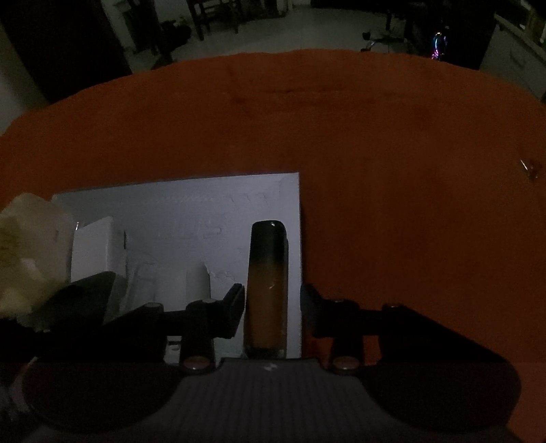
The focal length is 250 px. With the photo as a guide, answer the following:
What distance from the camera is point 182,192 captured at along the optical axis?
0.251 metres

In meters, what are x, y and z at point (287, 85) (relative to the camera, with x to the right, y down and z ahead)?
(0.019, -0.245, 0.376)

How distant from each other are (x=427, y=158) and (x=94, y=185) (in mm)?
489

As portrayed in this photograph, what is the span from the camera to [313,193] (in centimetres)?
27.5

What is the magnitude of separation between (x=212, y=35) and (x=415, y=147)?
2231 mm

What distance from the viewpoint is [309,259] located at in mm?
241

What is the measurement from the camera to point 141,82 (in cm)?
45.0

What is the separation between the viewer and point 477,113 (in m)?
0.326

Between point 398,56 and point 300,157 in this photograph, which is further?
point 398,56

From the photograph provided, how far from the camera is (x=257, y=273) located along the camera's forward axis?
136mm

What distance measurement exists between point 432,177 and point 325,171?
0.142 m

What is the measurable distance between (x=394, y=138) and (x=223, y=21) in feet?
7.964

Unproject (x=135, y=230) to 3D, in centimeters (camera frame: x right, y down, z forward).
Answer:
(-14.5, -0.1, 23.5)

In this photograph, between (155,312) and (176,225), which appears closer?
(155,312)

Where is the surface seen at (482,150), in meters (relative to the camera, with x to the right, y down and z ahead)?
(0.324, -0.127, 0.288)

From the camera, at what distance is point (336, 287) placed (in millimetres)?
227

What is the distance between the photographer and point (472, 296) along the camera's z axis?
0.677 feet

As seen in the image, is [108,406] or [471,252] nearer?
[108,406]

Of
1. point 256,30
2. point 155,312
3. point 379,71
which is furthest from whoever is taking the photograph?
point 256,30

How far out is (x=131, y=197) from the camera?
254 mm

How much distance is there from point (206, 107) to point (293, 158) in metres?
0.188

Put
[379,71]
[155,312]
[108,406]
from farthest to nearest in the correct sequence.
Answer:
[379,71] > [155,312] > [108,406]

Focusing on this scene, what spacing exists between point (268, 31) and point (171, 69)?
1.703 meters
